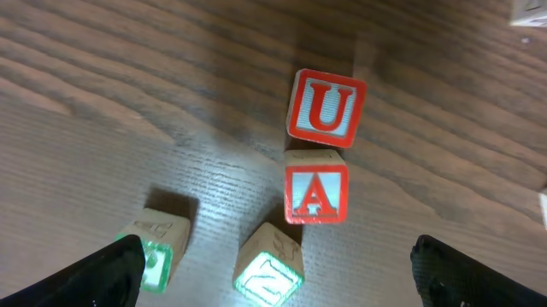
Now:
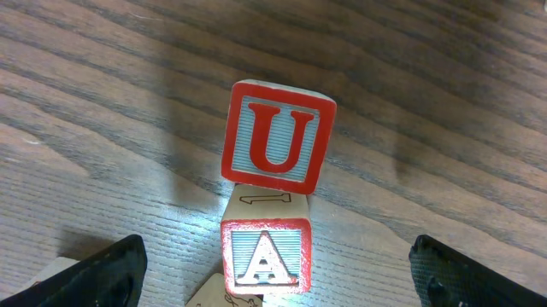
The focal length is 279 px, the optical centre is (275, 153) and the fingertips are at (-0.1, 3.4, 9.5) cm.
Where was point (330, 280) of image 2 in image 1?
[354, 229]
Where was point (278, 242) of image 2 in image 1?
[325, 182]
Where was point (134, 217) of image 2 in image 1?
[206, 176]
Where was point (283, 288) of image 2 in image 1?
[326, 218]
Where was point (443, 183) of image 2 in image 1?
[439, 151]
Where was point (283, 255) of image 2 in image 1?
[327, 192]
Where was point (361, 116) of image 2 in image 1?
[379, 98]
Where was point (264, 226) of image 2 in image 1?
[315, 170]
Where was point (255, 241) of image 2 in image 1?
[308, 182]
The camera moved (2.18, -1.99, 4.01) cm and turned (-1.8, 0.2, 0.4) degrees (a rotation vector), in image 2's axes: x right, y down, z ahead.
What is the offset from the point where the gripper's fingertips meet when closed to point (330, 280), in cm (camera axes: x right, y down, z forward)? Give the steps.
In image 1: (354, 229)
Lens distortion: small
Corrected for the turn = (354, 229) rotated by (1.8, -0.2, -0.4) degrees = (353, 219)
Disparity in y = 219 - 280 = -61 px
Pixels from centre = 219 - 153 = 66 px
Depth = (focal length * move down - pixels from centre * move ahead) / disparity = (279 * (-1.99) - 66 * 4.01) / (-61) = (-555.21 - 264.66) / (-61) = -819.87 / (-61) = 13.4 cm
Right of the camera = (x - centre x) * depth / focal length = (330 - 275) * 13.4 / 279 = 2.6 cm
Down from the camera = (y - centre y) * depth / focal length = (280 - 153) * 13.4 / 279 = 6.1 cm
Offset = (right, down, depth) - fingertips = (2.6, 6.1, 13.4) - (-0.1, 3.4, 9.5) = (2.7, 2.7, 3.9) cm
Between the fingers? no
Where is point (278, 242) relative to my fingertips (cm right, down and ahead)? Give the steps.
In image 1: (325, 182)
Lens distortion: small
Corrected for the turn = (325, 182) rotated by (1.8, -0.2, -0.4) degrees = (324, 173)
Disparity in y = 173 - 242 = -69 px
Pixels from centre = 173 - 153 = 20 px
Depth = (focal length * move down - pixels from centre * move ahead) / disparity = (279 * (-1.99) - 20 * 4.01) / (-69) = (-555.21 - 80.2) / (-69) = -635.41 / (-69) = 9.2 cm
Right of the camera = (x - centre x) * depth / focal length = (278 - 275) * 9.2 / 279 = 0.1 cm
Down from the camera = (y - centre y) * depth / focal length = (242 - 153) * 9.2 / 279 = 2.9 cm
Offset = (right, down, depth) - fingertips = (0.1, 2.9, 9.2) - (-0.1, 3.4, 9.5) = (0.2, -0.5, -0.3) cm
Between the fingers? yes
